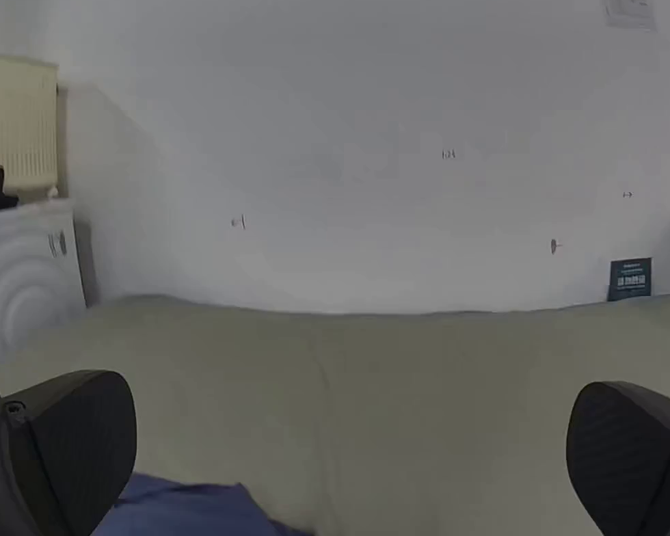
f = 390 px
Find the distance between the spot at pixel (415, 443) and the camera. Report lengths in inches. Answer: Roughly 21.9 in.
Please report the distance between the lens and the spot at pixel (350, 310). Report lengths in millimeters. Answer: The spot at pixel (350, 310) sits about 1248 mm away.
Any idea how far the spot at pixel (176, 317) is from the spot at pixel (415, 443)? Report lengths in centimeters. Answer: Somewhere around 70.1 cm.
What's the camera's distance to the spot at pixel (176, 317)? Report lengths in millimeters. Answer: Around 987 mm.
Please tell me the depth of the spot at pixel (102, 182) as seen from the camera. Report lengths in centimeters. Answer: I'd say 125.8 cm.
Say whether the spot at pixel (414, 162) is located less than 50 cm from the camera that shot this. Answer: no
